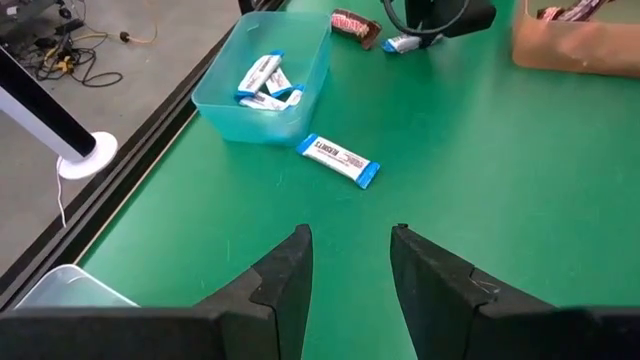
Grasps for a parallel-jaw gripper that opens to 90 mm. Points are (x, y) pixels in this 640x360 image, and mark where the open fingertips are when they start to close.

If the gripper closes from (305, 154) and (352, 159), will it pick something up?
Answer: No

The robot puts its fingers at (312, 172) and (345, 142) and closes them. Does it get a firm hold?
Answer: Yes

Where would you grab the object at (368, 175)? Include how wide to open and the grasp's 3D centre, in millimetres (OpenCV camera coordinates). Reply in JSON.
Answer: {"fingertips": [[323, 176], [348, 146]], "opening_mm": 49, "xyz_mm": [15, -25, 364]}

